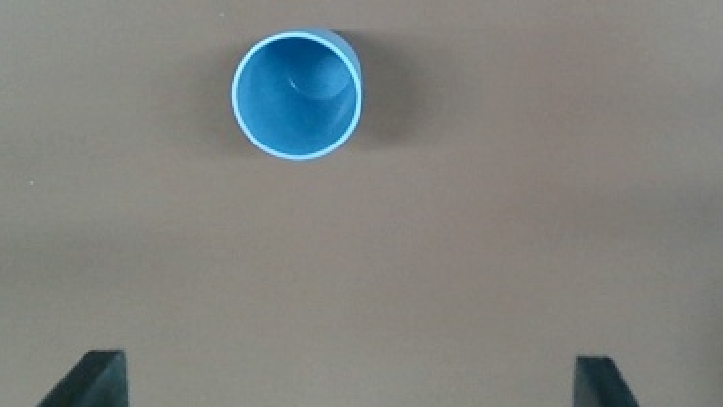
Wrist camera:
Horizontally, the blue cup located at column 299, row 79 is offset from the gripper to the left.
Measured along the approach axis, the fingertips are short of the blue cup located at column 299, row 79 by 16 inches.
